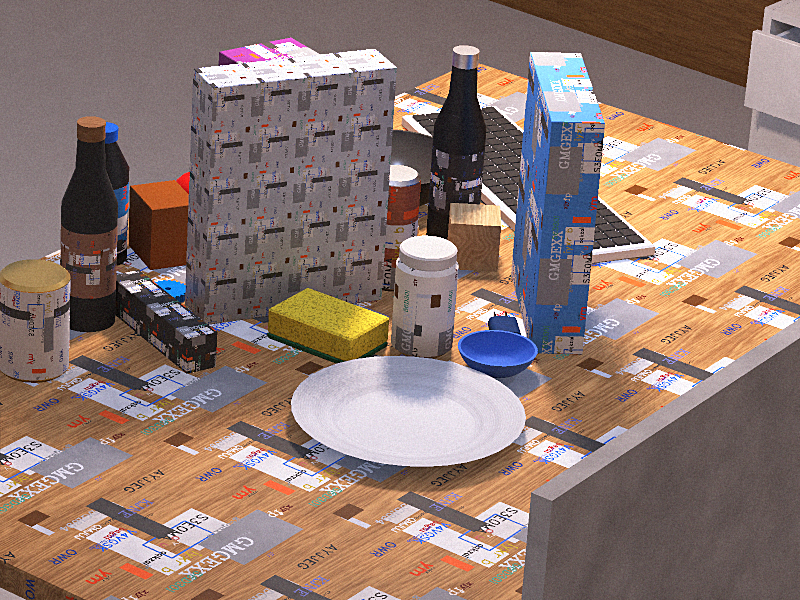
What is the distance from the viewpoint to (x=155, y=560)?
2.95m

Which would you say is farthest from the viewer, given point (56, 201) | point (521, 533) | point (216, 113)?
point (56, 201)

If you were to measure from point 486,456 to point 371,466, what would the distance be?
0.377ft

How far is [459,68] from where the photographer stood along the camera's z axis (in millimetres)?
3539

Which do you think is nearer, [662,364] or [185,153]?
[662,364]

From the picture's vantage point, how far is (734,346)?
343.1 centimetres

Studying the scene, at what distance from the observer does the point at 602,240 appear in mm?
3619

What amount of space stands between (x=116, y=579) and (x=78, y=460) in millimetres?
229

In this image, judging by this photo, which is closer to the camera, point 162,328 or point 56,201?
point 162,328

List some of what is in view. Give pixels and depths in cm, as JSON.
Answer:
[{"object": "can", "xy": [34, 320], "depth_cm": 321.7}]

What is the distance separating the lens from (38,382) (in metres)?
3.25

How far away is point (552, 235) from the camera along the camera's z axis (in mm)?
3324

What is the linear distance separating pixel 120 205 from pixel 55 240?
2062 millimetres

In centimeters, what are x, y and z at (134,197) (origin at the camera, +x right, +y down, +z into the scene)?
(-29.7, -11.5, 352.6)

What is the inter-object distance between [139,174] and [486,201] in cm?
216.6

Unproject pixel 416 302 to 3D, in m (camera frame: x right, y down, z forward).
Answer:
(0.017, 0.003, 3.322)

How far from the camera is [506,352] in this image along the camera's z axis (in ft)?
11.04

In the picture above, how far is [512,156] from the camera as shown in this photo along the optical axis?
3.83 m
